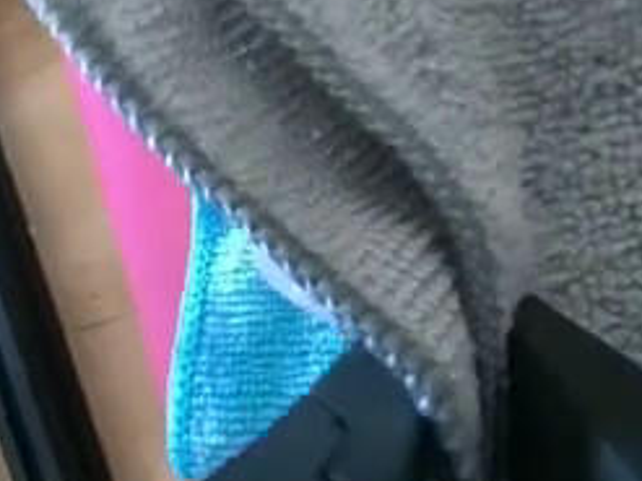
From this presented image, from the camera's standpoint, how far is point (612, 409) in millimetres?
71

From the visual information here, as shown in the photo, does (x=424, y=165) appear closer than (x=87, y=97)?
Yes

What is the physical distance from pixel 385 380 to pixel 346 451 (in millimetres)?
14

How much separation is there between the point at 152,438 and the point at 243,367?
0.314 feet

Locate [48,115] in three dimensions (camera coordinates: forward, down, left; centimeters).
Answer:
(27.4, -4.0, 8.6)

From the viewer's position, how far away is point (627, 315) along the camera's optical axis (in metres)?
0.120

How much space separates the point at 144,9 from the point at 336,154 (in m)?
0.025

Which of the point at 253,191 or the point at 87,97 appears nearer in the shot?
the point at 253,191

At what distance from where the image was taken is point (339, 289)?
82mm

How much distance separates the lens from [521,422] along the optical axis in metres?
0.089

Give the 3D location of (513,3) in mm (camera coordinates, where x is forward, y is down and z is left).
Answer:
(114, -33, -27)

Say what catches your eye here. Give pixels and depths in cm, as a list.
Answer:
- light blue towel (243,328): 18.5 cm

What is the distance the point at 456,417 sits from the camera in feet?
0.259

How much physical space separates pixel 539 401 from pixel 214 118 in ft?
0.143

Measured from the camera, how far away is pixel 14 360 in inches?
10.73

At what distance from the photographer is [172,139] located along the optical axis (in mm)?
86

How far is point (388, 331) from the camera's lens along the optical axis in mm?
81

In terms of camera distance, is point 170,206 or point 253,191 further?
point 170,206
